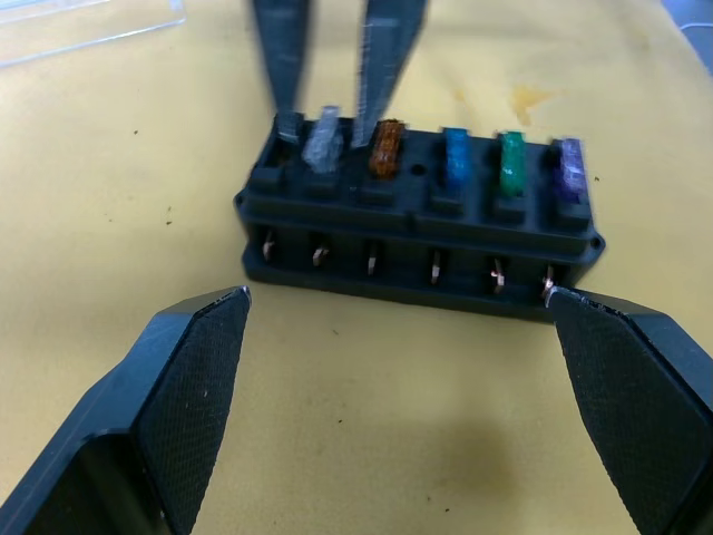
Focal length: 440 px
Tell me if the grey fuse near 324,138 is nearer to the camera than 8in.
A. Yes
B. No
A
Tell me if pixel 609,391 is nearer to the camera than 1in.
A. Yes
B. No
B
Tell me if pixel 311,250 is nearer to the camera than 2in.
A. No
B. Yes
A
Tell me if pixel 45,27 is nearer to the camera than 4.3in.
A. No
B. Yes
A
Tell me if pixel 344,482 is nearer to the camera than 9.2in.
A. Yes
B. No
A
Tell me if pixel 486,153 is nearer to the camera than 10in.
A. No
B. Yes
B
